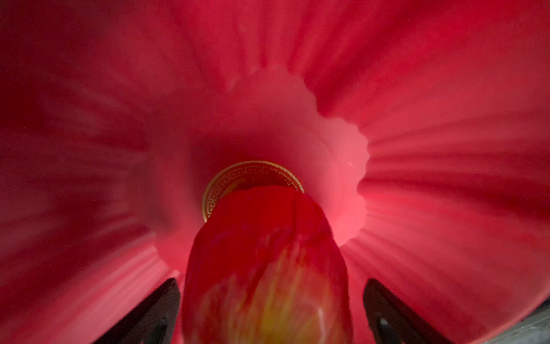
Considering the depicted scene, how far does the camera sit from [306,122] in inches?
3.63

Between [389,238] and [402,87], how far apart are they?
83mm

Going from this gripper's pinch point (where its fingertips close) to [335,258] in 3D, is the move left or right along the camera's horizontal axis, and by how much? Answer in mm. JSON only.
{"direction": "right", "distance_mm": 22}

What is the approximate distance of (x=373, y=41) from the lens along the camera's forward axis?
0.06 metres

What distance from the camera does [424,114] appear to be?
7.9cm

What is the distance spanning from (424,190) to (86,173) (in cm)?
15.7

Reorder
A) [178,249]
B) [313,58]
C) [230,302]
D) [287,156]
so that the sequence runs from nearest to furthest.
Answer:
[230,302] < [313,58] < [287,156] < [178,249]

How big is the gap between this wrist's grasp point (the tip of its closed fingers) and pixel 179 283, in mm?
72

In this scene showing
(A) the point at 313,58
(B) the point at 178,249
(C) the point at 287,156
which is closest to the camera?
(A) the point at 313,58

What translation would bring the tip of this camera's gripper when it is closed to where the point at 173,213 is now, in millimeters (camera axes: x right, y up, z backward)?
(-55, 31, -16)

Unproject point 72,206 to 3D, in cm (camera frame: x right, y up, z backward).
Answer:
(-9.0, -1.3, -8.7)

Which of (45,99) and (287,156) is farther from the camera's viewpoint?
(287,156)

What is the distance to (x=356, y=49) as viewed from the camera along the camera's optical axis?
6.8 cm

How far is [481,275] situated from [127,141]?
0.576 feet

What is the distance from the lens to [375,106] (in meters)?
0.08

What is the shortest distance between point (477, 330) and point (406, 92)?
121 mm

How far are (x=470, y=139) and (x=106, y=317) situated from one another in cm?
19.5

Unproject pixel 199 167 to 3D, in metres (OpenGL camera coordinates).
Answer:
(-0.036, 0.004, -0.098)

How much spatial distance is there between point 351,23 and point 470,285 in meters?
0.13

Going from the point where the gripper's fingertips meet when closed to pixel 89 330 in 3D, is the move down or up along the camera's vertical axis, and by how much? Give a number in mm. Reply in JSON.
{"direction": "down", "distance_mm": 26}

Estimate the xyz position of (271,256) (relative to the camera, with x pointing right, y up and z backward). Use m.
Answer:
(0.000, -0.021, -0.055)

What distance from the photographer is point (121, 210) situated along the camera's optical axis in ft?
0.34

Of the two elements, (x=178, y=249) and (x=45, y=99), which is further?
(x=178, y=249)

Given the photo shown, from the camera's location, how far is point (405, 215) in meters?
0.11

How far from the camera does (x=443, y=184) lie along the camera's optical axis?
8.9cm

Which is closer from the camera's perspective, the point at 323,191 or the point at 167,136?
the point at 167,136

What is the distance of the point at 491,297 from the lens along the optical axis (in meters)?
0.09
